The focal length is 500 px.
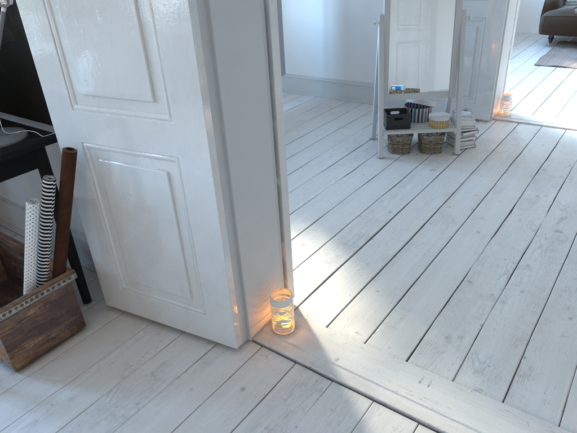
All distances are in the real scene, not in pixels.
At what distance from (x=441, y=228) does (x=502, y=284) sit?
20.5 inches

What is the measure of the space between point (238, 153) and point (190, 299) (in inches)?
23.7

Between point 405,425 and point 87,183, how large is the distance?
1.37m

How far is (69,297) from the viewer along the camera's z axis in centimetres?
195

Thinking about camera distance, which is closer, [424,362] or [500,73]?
[424,362]

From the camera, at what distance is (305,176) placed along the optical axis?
325 centimetres

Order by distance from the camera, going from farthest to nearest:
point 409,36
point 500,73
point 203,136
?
point 500,73, point 409,36, point 203,136

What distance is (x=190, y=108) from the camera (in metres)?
1.43

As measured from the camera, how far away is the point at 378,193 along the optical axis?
9.75 ft

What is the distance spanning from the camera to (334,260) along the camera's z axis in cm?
238

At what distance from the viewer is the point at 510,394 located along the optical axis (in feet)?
5.40

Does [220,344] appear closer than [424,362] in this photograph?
No

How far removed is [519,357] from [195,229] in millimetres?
1226

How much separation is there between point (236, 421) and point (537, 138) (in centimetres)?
305

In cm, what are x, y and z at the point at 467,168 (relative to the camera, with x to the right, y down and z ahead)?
(115, -36, 321)

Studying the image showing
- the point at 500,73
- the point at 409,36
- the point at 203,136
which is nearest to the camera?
the point at 203,136

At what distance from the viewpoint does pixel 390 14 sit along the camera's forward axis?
3170 mm

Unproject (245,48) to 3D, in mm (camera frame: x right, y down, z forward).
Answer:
(-127, -529, 1495)

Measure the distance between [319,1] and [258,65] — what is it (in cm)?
328

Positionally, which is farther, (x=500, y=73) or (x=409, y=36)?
(x=500, y=73)

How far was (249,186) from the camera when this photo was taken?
1680mm

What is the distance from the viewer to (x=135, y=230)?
1813 millimetres

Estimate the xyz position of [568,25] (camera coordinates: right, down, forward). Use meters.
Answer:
(3.33, -2.39, 5.95)
